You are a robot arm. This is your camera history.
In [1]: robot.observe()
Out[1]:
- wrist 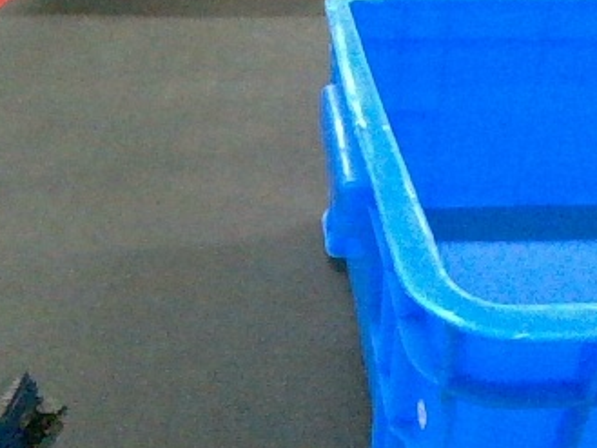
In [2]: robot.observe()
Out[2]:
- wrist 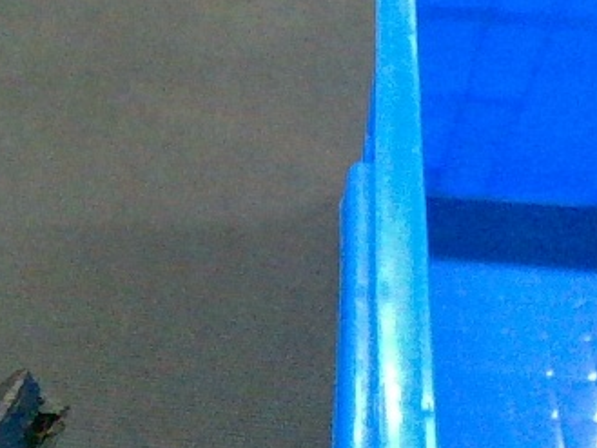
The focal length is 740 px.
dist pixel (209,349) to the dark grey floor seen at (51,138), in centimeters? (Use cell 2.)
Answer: 19.0 centimetres.
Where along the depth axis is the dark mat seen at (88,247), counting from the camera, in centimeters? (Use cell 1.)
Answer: 52.5 centimetres.
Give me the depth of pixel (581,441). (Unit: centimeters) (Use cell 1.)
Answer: 22.5 centimetres.
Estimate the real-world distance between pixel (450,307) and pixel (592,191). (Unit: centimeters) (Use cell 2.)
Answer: 10.8 centimetres.
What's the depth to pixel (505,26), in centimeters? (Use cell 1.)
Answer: 47.6 centimetres.
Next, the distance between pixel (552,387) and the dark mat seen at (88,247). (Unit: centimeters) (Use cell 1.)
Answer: 38.7 centimetres.
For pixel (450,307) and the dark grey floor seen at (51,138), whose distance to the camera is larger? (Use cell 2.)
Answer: The dark grey floor seen at (51,138).
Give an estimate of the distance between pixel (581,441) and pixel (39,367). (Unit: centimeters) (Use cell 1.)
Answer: 30.2 centimetres.
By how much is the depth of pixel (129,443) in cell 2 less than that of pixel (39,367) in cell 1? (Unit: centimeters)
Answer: 7.4 centimetres.
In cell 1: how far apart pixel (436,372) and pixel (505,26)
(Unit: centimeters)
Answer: 32.7 centimetres.
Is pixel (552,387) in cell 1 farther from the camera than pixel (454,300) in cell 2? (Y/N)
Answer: N.
